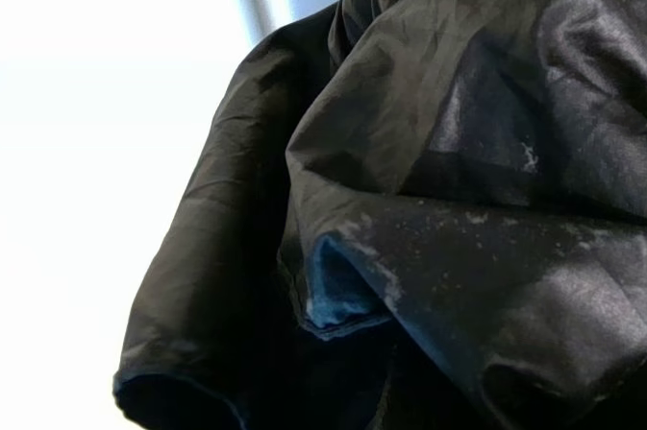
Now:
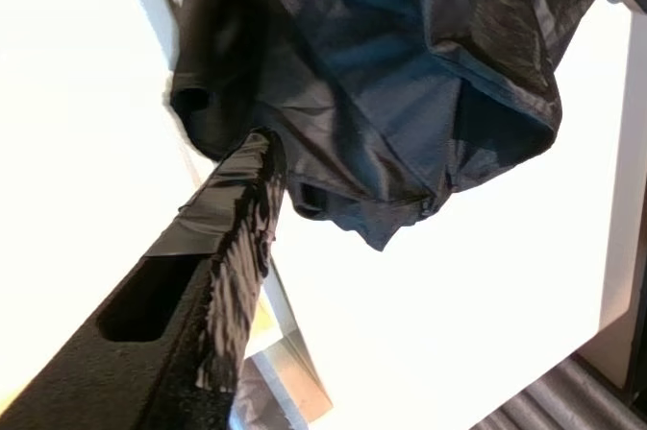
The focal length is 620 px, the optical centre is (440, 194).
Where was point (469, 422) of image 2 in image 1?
out of view
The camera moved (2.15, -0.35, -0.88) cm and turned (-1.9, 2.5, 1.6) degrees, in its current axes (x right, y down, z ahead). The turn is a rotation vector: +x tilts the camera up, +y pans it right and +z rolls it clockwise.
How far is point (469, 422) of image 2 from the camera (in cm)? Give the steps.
Match in image 1: out of view, so can't triangulate
Depth: about 52.0 cm
